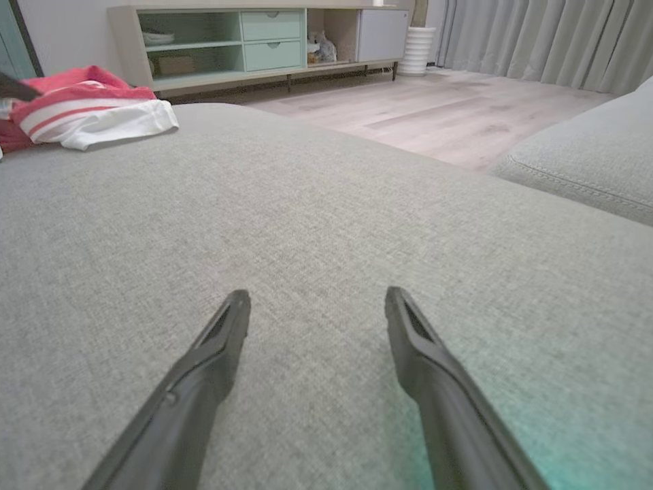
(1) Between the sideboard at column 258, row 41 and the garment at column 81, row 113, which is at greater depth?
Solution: the sideboard
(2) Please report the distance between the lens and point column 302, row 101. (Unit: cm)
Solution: around 221.3 centimetres
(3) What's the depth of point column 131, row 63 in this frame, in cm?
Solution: around 176.2 centimetres
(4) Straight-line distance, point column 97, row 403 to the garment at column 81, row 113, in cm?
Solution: around 29.4 centimetres
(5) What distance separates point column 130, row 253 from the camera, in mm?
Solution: around 148 millimetres
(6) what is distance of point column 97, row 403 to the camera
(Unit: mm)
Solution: around 88 millimetres
